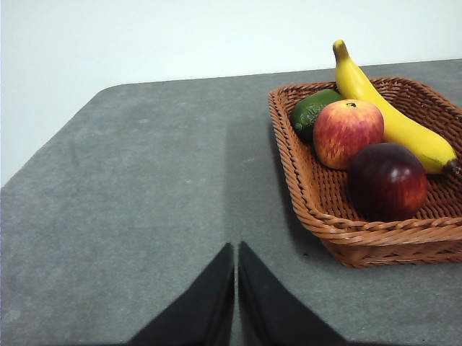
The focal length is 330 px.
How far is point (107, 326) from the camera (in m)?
0.230
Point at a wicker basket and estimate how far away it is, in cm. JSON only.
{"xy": [427, 238], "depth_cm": 20.2}
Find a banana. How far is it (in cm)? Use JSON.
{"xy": [432, 149], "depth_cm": 30.8}
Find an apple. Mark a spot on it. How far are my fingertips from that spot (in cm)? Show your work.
Where the fingertips would meet: pixel (239, 251), depth ≈ 12.3 cm
Apple: pixel (349, 125), depth ≈ 31.4 cm
Ahead = object depth - fingertip depth = 31.4 - 12.3 = 19.1 cm
Right of the fingertips ≈ 10.7 cm
Down from the fingertips ≈ -7.5 cm
Straight-line distance = sqrt(ahead^2 + right^2 + down^2) = sqrt(19.1^2 + 10.7^2 + (-7.5)^2) = 23.1 cm
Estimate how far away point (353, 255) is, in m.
0.237
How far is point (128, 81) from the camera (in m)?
0.704
